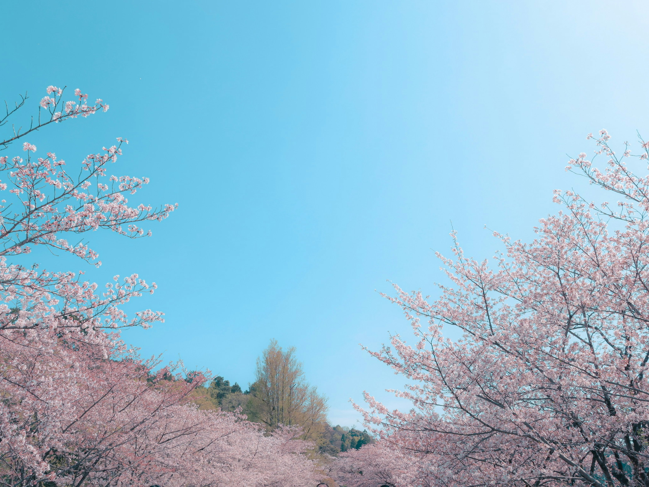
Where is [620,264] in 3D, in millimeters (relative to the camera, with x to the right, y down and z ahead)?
(4174, 295, 4638)

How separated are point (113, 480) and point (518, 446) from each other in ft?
32.1

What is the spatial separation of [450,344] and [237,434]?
11369 mm

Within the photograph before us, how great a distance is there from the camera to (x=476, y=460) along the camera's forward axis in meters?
5.20

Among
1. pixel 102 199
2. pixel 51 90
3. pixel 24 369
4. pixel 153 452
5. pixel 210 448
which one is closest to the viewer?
pixel 51 90

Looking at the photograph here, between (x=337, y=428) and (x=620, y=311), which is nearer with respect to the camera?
(x=620, y=311)

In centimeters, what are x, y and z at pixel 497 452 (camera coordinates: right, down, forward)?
(272, 330, 515)

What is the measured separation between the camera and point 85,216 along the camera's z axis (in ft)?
13.0

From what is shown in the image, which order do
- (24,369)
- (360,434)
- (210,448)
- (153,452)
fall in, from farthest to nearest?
1. (360,434)
2. (210,448)
3. (153,452)
4. (24,369)

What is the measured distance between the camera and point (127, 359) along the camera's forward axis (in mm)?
10586

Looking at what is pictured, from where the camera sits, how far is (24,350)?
22.6 feet

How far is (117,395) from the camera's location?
27.3ft

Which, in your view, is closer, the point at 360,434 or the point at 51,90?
the point at 51,90

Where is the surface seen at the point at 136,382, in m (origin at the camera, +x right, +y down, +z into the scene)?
(-5.46, 4.05, 9.38)

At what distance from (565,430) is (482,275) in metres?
2.59

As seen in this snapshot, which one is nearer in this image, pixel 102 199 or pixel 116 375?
pixel 102 199

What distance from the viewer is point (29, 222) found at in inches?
144

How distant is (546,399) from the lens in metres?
4.88

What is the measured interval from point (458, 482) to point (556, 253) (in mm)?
3999

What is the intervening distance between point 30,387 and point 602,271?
326 inches

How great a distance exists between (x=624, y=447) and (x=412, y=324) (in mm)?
3243

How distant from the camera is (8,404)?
8.11 m

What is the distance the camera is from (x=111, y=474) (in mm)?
8630
